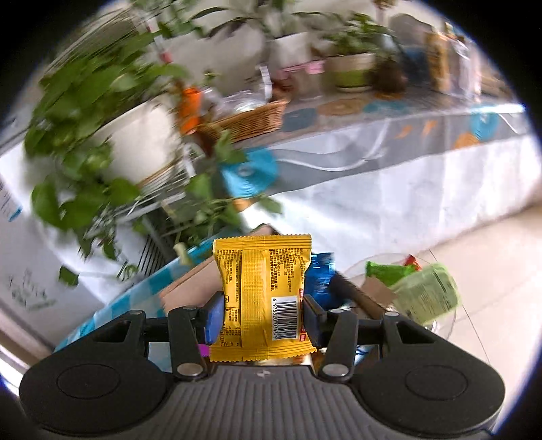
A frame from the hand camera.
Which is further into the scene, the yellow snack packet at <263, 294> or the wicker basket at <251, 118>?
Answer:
wicker basket
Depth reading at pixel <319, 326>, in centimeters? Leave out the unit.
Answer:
9.3
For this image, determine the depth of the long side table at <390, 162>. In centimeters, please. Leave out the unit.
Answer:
45.4
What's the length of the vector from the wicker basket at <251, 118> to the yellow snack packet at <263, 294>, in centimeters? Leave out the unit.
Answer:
41.2
